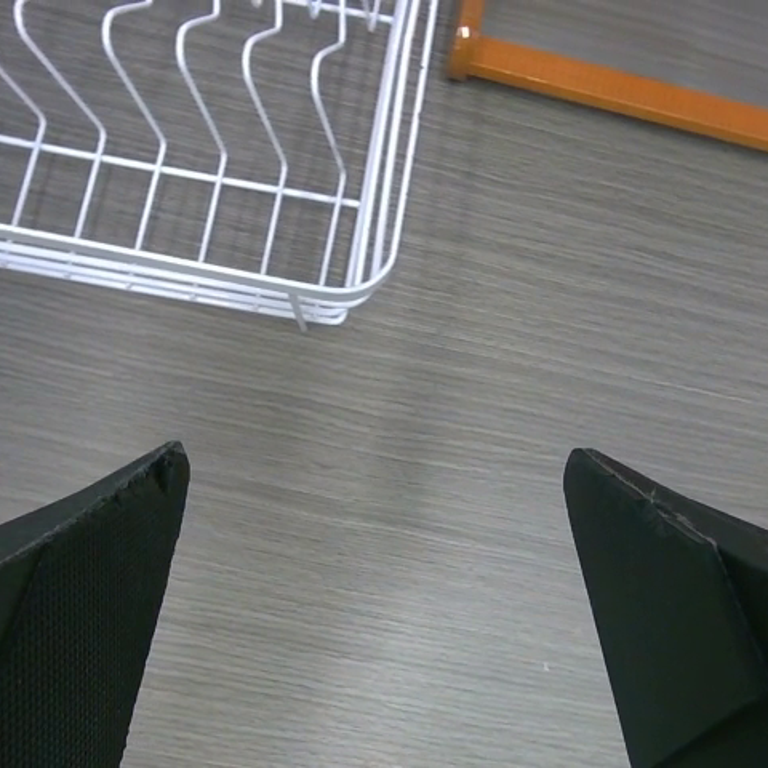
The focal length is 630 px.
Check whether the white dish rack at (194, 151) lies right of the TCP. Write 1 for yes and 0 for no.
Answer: 0
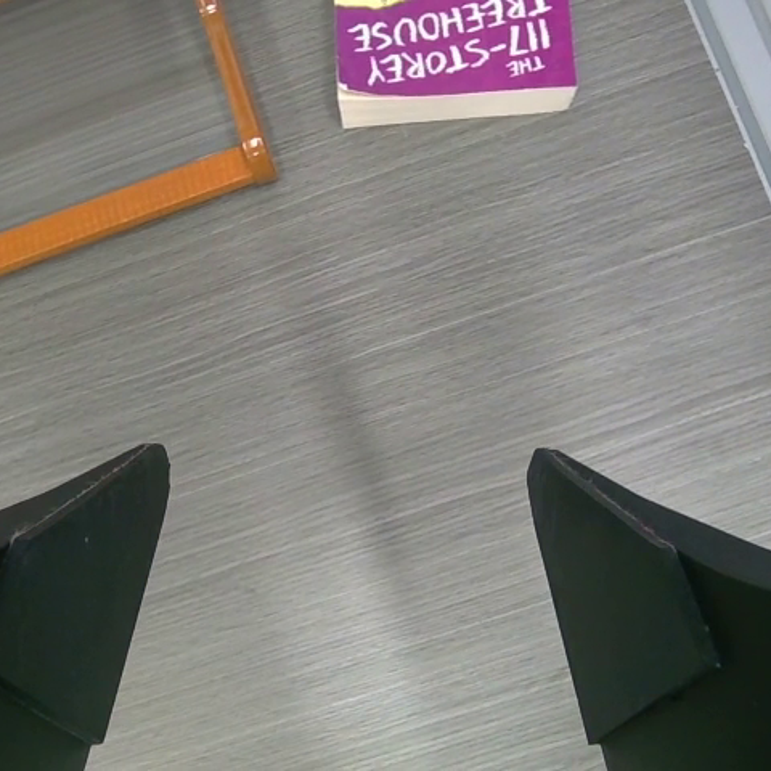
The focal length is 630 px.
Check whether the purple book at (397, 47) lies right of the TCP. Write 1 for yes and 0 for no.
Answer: 1
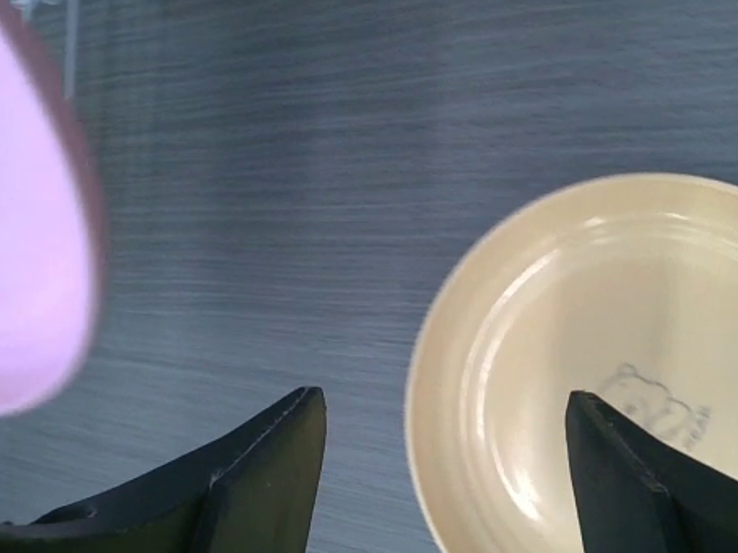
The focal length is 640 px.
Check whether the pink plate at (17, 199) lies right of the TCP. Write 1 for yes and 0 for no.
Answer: 0
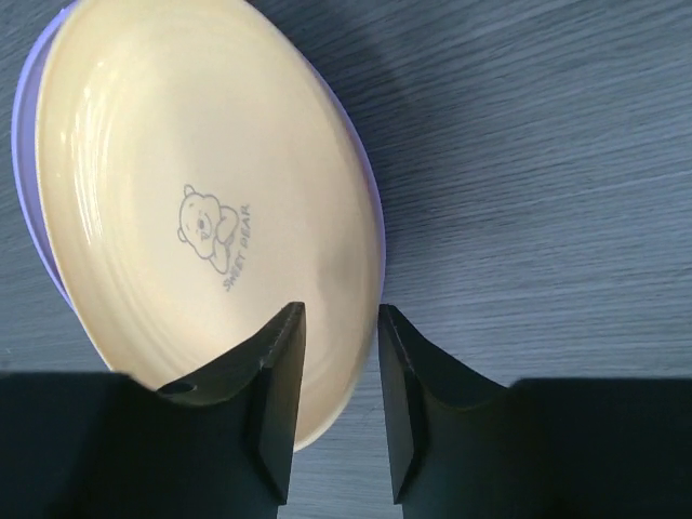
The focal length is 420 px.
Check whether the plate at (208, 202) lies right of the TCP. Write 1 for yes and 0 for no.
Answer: 0
